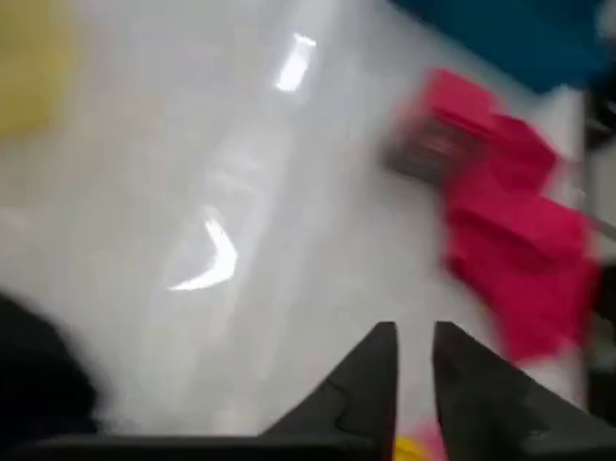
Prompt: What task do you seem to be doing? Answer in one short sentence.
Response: I may be moving over the surface to handle the items on it, but the blurry view doesn't make the task clear.

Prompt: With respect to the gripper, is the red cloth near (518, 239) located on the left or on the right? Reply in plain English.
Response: Right.

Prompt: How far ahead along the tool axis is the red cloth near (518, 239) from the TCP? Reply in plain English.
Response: 29.3 cm along the approach axis.

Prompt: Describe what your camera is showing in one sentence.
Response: A blurry view of a shiny pale surface with crumpled pinkish-red material on the right, a patch of yellow at the upper left, a teal area at the top right and dark gripper parts along the bottom.

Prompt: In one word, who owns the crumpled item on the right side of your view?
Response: Unknown

